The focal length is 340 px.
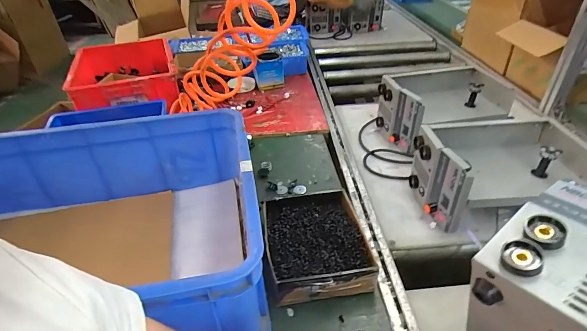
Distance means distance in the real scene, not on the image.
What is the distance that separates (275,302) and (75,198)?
48.5 cm

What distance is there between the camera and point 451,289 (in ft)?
1.90

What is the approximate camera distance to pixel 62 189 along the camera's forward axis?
70.7 cm

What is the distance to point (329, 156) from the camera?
873 mm

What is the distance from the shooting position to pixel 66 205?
72.6cm

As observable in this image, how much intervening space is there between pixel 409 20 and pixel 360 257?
172.7 centimetres

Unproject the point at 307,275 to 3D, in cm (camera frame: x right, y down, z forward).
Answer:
(2.1, 17.2, 54.0)

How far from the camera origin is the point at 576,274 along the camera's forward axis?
27.8 centimetres

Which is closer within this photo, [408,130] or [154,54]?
[408,130]

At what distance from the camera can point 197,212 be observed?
0.72 metres

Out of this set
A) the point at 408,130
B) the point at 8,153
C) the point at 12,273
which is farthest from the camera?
the point at 408,130

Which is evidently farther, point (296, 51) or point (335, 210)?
point (296, 51)

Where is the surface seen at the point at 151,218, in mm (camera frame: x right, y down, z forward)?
(-311, 116, 757)

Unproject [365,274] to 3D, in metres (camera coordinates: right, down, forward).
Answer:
(0.113, 0.170, 0.540)

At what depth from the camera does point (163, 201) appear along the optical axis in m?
0.76

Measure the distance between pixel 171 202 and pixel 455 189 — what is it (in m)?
0.58

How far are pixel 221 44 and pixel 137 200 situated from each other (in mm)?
413

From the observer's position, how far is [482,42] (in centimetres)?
145.6

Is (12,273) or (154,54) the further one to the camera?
(154,54)

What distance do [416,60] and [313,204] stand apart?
44.04 inches

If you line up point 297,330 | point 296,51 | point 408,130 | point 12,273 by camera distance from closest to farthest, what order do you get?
point 12,273 < point 297,330 < point 408,130 < point 296,51

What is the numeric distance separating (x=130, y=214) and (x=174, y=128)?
22.9 cm

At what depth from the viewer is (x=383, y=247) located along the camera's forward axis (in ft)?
2.14
